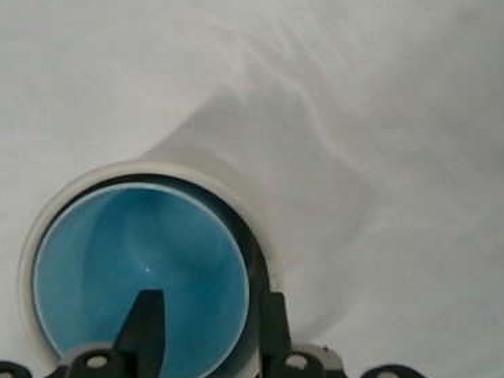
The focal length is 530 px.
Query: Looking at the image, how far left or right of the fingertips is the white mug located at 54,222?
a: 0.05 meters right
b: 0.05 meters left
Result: b
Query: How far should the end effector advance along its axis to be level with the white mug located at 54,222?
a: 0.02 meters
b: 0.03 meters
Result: a
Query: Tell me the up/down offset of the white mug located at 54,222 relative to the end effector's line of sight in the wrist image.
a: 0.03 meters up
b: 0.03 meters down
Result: a
